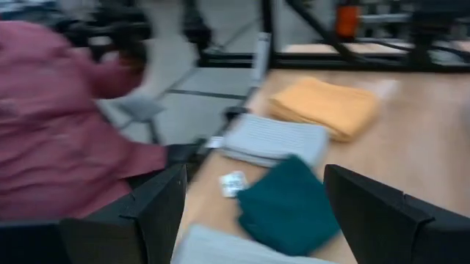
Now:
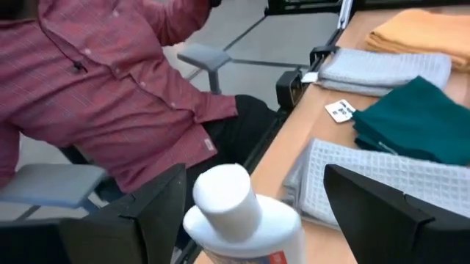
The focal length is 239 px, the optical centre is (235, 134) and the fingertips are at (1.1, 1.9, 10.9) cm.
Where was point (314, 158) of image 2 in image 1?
[190, 248]
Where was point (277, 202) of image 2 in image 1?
out of view
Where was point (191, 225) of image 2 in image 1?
out of view
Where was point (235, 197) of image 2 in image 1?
out of view
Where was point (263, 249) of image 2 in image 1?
out of view
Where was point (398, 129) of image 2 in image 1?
[269, 212]
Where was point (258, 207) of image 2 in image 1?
out of view
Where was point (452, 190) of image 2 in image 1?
out of view
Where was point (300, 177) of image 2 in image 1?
out of view
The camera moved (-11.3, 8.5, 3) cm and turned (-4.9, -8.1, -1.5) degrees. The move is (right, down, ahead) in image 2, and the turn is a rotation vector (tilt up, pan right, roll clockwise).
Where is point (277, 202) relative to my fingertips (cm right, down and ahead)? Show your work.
In image 1: out of view, so can't triangulate
Estimated depth ~ 12.2 cm
Right of the camera = (x - centre x) * depth / focal length = (277 - 235) * 12.2 / 239 = 2.1 cm
Down from the camera = (y - centre y) * depth / focal length = (202 - 134) * 12.2 / 239 = 3.5 cm
Offset = (right, down, depth) - fingertips = (2.1, 3.5, 12.2) - (1.1, 1.9, 10.9) = (1.0, 1.6, 1.3) cm
Would closing now pinch that exact spot? no
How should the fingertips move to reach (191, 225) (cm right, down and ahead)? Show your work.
In image 1: out of view, so can't triangulate
Estimated depth ~ 12.1 cm
Right of the camera = (x - centre x) * depth / focal length = (191 - 235) * 12.1 / 239 = -2.2 cm
Down from the camera = (y - centre y) * depth / focal length = (225 - 134) * 12.1 / 239 = 4.6 cm
Offset = (right, down, depth) - fingertips = (-2.2, 4.6, 12.1) - (1.1, 1.9, 10.9) = (-3.3, 2.7, 1.2) cm
Would closing now pinch that exact spot? no
